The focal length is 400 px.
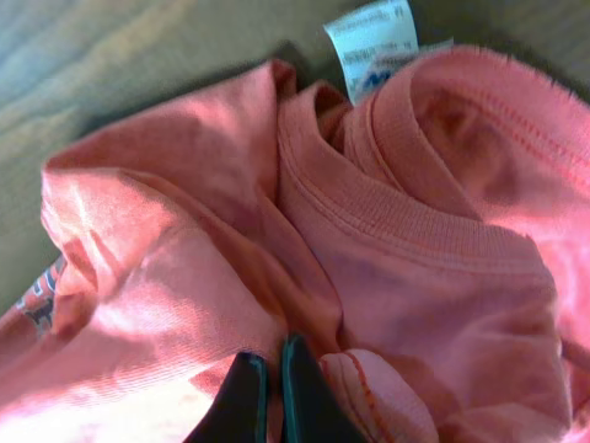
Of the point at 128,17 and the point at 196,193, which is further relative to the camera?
the point at 128,17

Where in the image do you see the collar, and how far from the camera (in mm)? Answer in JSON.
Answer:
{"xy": [412, 211], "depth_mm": 151}

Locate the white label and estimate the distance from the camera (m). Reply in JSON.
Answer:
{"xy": [371, 39], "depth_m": 0.156}

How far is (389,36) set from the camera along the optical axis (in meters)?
0.155

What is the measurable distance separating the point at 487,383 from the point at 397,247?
58 mm

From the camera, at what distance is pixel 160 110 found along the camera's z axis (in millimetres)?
183

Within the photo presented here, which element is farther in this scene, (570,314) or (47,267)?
(47,267)

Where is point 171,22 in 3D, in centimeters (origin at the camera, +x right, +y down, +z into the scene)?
(-6.0, -9.7, 19.1)

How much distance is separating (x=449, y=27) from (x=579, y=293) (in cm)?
11.1

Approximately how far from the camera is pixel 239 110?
0.168 metres

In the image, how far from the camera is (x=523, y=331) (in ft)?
0.487

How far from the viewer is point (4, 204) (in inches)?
10.92

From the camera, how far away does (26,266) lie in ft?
0.945

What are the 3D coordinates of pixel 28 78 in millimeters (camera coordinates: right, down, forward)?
(-164, -88, 235)

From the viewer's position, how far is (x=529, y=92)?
0.469ft

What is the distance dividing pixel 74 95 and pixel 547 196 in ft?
0.795

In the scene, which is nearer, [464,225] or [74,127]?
[464,225]

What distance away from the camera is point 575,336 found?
159 mm

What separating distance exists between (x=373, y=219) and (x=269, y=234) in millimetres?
43
